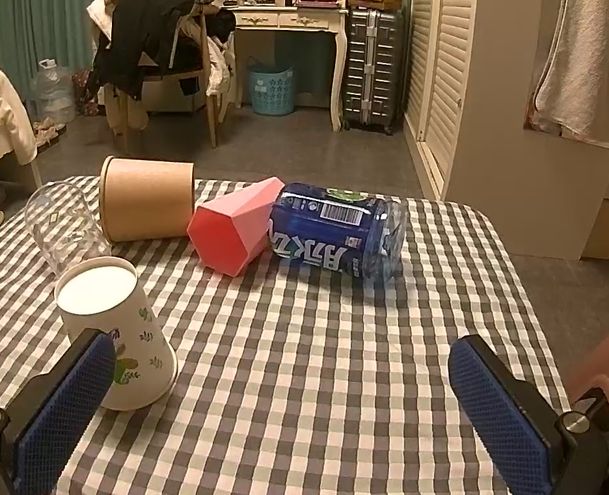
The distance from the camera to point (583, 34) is 0.792 metres.
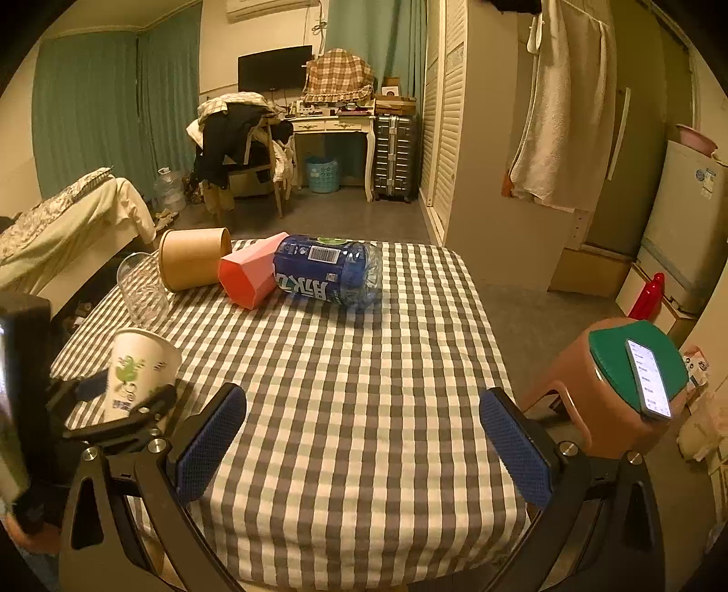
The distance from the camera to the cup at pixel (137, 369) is 0.155 metres.
